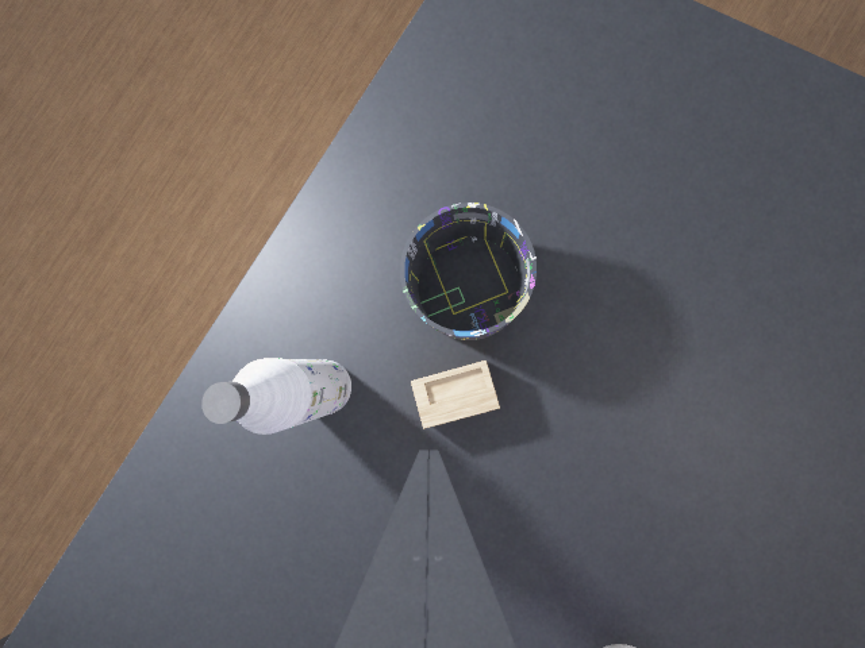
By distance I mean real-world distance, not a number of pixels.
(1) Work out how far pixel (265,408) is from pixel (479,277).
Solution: About 0.283 meters
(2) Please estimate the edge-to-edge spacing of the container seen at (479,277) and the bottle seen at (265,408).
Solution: About 0.115 meters
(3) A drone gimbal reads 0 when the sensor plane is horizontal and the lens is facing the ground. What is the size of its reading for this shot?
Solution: About 8°
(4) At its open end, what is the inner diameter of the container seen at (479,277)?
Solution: About 0.126 meters
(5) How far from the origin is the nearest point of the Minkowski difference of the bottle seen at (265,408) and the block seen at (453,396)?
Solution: About 0.080 meters
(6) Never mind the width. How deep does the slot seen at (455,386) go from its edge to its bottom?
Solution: About 0.006 meters
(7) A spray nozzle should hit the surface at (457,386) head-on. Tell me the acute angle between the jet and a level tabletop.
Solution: About 90°
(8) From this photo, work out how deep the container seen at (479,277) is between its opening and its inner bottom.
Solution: About 0.092 meters
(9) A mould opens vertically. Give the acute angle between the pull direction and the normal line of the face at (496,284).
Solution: About 0°
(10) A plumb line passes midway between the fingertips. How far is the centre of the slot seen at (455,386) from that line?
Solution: About 0.008 meters
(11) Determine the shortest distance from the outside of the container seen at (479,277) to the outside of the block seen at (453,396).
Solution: About 0.025 meters
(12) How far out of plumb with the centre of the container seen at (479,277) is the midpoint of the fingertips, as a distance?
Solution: About 0.122 meters
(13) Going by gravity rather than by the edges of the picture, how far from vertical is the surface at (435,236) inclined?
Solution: About 1°
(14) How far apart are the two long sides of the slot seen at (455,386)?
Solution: About 0.025 meters
